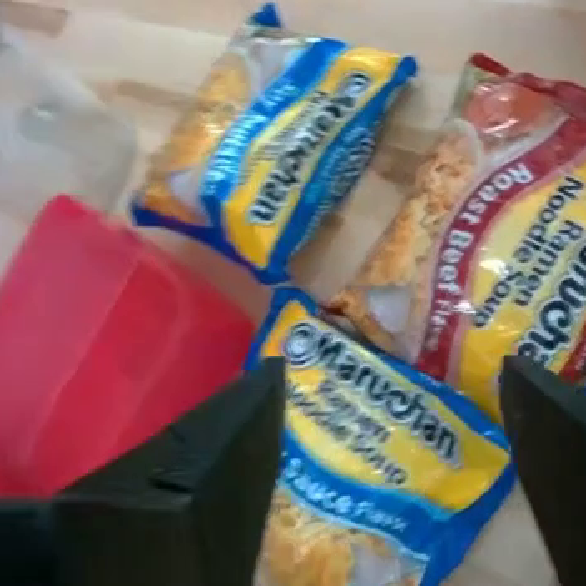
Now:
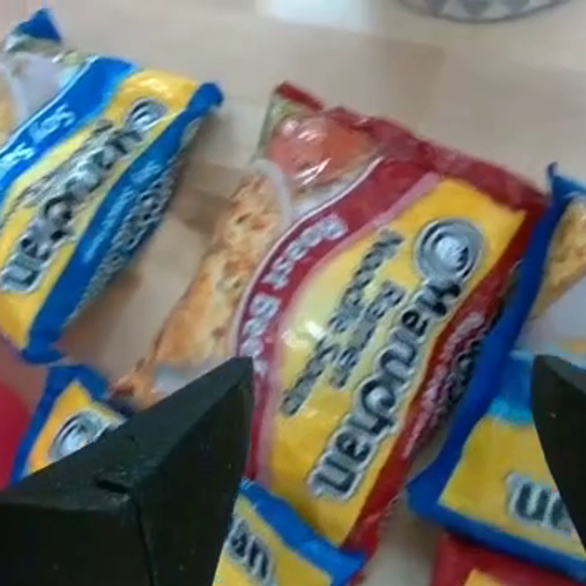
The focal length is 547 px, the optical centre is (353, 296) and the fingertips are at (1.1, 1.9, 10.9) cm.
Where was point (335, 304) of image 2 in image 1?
[521, 238]
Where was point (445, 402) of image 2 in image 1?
out of view
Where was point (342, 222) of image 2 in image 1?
[529, 170]
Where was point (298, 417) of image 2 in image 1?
[487, 329]
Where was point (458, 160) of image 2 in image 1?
out of view
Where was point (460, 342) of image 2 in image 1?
out of view
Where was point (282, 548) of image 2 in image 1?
[468, 433]
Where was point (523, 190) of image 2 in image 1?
out of view
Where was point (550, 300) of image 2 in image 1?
out of view
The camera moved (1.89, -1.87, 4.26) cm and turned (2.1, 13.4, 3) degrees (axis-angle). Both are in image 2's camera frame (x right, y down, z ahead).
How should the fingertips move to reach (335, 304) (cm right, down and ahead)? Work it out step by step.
In image 1: (521, 238)
Lens distortion: small
Corrected for the turn = (521, 238) rotated by (-2.1, -13.4, -3) degrees = (385, 255)
Parallax in x = 385 - 335 = 50 px
Pixels from centre = 385 - 353 = 32 px
Depth = (focal length * move right - pixels from centre * move ahead) / parallax = (547 * 1.89 - 32 * 4.26) / 50 = (1033.83 - 136.32) / 50 = 897.51 / 50 = 18.0 cm
Right of the camera = (x - centre x) * depth / focal length = (335 - 353) * 18.0 / 547 = -0.6 cm
Down from the camera = (y - centre y) * depth / focal length = (304 - 296) * 18.0 / 547 = 0.3 cm
From the fingertips = (right, down, depth) - fingertips = (-0.6, 0.3, 18.0) - (1.1, 1.9, 10.9) = (-1.7, -1.6, 7.1) cm
Is that point where the fingertips would close? no
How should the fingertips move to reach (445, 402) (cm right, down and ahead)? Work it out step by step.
In image 1: out of view, so can't triangulate
Depth by eye: about 17.8 cm
Right of the camera = (x - centre x) * depth / focal length = (445 - 353) * 17.8 / 547 = 3.0 cm
Down from the camera = (y - centre y) * depth / focal length = (402 - 296) * 17.8 / 547 = 3.4 cm
From the fingertips = (right, down, depth) - fingertips = (3.0, 3.4, 17.8) - (1.1, 1.9, 10.9) = (1.9, 1.5, 6.9) cm
Is that point where the fingertips would close? no
